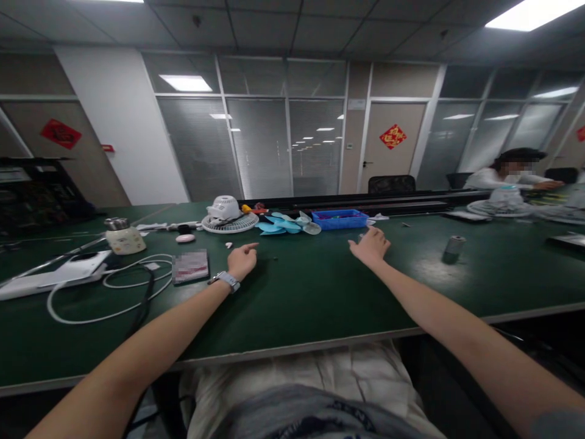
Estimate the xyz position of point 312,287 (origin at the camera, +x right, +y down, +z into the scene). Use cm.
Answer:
(4.2, 18.7, 39.1)

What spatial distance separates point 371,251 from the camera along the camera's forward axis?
0.438 metres

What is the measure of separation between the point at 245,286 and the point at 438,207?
989mm

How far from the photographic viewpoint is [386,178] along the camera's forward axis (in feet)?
5.161

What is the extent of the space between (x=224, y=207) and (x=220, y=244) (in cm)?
17.4

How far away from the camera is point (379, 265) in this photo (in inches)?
15.87

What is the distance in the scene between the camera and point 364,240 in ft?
1.541

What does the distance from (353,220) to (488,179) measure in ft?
5.858

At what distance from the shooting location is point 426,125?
9.797 ft

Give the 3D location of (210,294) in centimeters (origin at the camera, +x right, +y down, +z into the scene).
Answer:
(-13.5, 16.3, 31.4)

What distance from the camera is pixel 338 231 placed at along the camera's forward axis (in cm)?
71.3

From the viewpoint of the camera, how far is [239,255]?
44.4 centimetres

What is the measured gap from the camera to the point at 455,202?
1.049 meters

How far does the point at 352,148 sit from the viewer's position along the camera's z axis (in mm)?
3104

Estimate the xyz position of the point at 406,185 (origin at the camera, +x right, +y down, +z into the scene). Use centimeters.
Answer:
(99.2, -38.8, 165.2)
